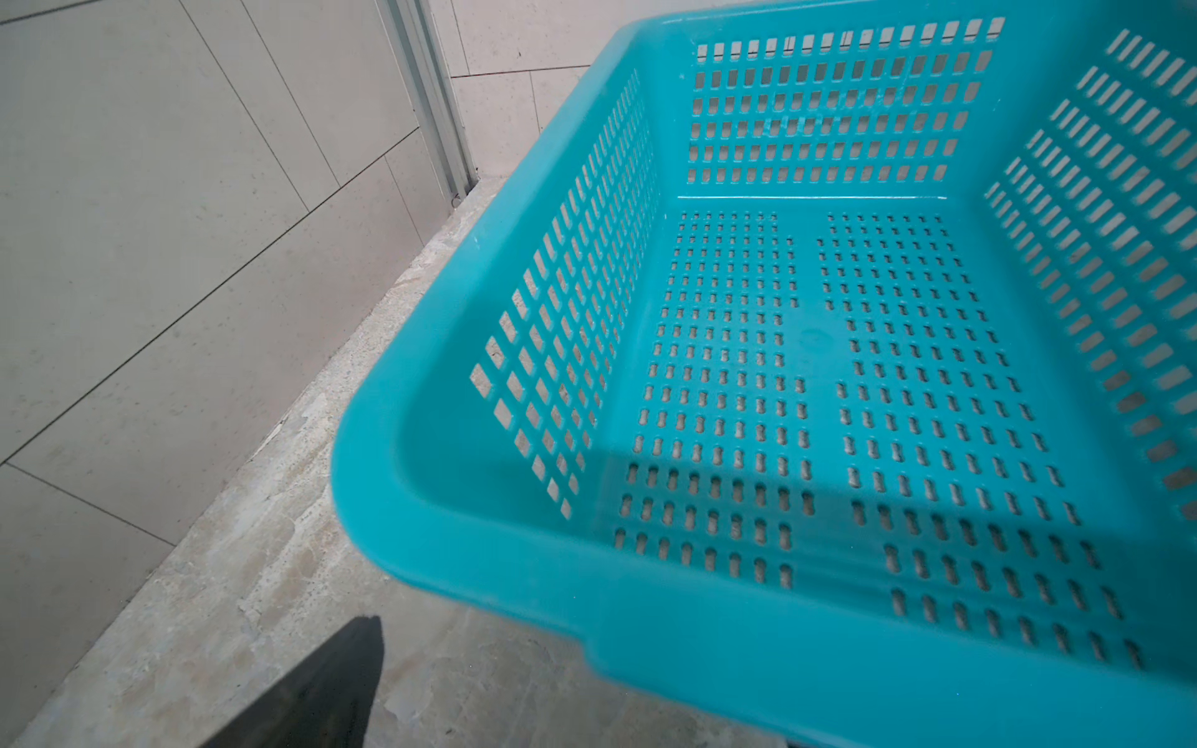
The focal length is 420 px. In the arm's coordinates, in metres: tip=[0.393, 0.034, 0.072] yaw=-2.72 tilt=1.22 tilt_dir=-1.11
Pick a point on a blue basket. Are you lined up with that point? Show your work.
Blue basket: at (770, 416)
Spot straight below the gripper: (582, 629)
Gap right in the image ~ 0.080 m
Gap up in the image ~ 0.093 m
Image right, in the arm's axes = (cos(yaw), sin(yaw)) = (cos(-2.72), sin(-2.72)) = (-0.912, -0.409)
Image up, in the arm's axes = (-sin(yaw), cos(yaw)) = (0.409, -0.912)
Move = gap right * image right + gap up * image up = 0.080 * (-0.912, -0.409) + 0.093 * (0.409, -0.912) = (-0.035, -0.118) m
New position = tip + move = (0.393, 0.034) + (-0.035, -0.118) = (0.358, -0.084) m
Distance to move = sqrt((-0.035)**2 + (-0.118)**2) = 0.123 m
Lined up (within 0.02 m)? 0.123 >= 0.02, so no
